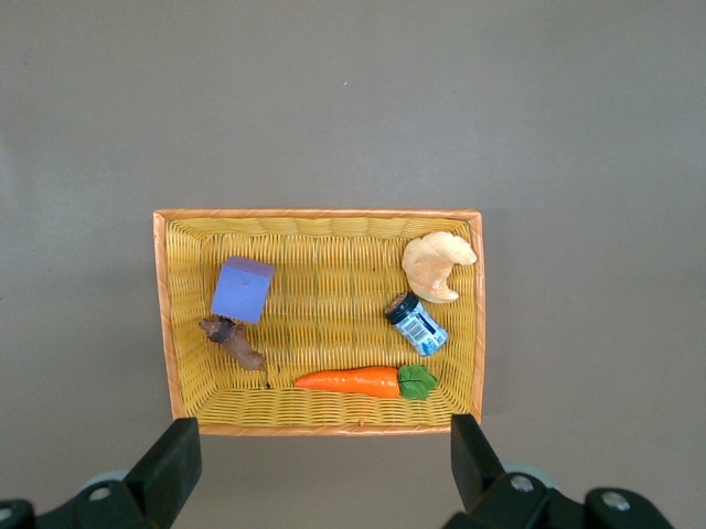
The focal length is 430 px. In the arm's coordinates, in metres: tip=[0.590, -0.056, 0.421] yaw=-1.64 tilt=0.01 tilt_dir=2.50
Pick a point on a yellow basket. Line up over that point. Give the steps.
Yellow basket: at (337, 258)
Going straight down, the gripper lands at: (346, 272)
Offset right in the picture ≈ -0.011 m
Offset up in the picture ≈ 0.019 m
Picture right, in the arm's axes = (cos(yaw), sin(yaw)) = (cos(-1.64), sin(-1.64)) = (-0.069, -0.998)
Picture up, in the arm's axes = (-sin(yaw), cos(yaw)) = (0.998, -0.069)
Move = offset right × picture right + offset up × picture up = -0.011 × (-0.069, -0.998) + 0.019 × (0.998, -0.069) = (0.020, 0.010) m
Goal = tip + move = (0.590, -0.056) + (0.020, 0.010) = (0.610, -0.046) m
Distance to move = √(0.020² + 0.010²) = 0.022 m
Already lined up (within 0.02 m)? 0.022 ≥ 0.02, so no
